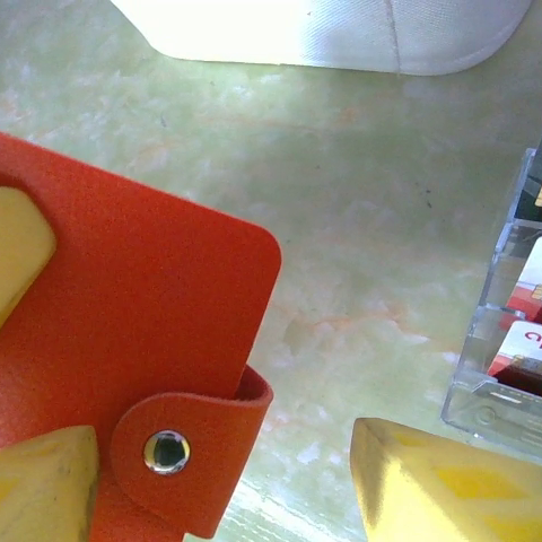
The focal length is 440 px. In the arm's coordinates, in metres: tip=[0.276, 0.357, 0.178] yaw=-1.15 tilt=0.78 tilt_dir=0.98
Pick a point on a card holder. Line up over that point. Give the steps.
Card holder: at (112, 305)
Spot straight below the gripper: (224, 443)
Offset right in the picture ≈ -0.016 m
Offset up in the picture ≈ 0.029 m
Picture right, in the arm's axes = (cos(yaw), sin(yaw)) = (cos(-1.15), sin(-1.15)) = (0.408, -0.913)
Picture up, in the arm's axes = (-sin(yaw), cos(yaw)) = (0.913, 0.408)
Move = offset right * picture right + offset up * picture up = -0.016 * (0.408, -0.913) + 0.029 * (0.913, 0.408) = (0.020, 0.026) m
Target = tip + move = (0.276, 0.357) + (0.020, 0.026) = (0.296, 0.383) m
Distance to move = sqrt(0.020^2 + 0.026^2) = 0.033 m
Lined up already (within 0.02 m)? 0.033 >= 0.02, so no
